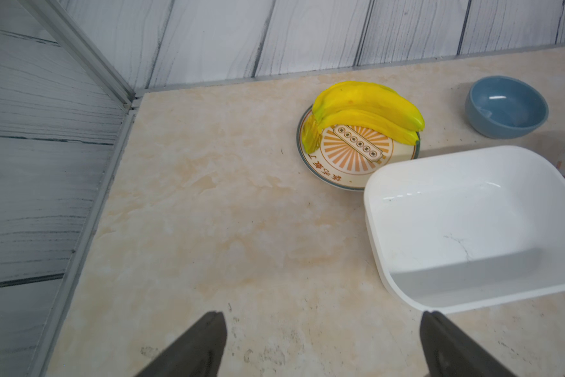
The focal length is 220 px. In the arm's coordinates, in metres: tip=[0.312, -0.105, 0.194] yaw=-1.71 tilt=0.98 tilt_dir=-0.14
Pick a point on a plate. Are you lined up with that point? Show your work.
Plate: at (355, 151)
Spot straight below the gripper: (315, 318)
Offset right in the image ≈ 0.067 m
Offset up in the image ≈ 0.223 m
Image right, in the arm's axes = (cos(yaw), sin(yaw)) = (cos(-1.71), sin(-1.71)) = (-0.139, -0.990)
Image up, in the arm's axes = (-sin(yaw), cos(yaw)) = (0.990, -0.139)
Move = offset right × image right + offset up × image up = 0.067 × (-0.139, -0.990) + 0.223 × (0.990, -0.139) = (0.211, -0.097) m
New position = tip + move = (0.312, -0.105) + (0.211, -0.097) = (0.523, -0.202) m
Length of the move = √(0.211² + (-0.097)²) = 0.232 m
Lined up (within 0.02 m)? 0.232 ≥ 0.02, so no
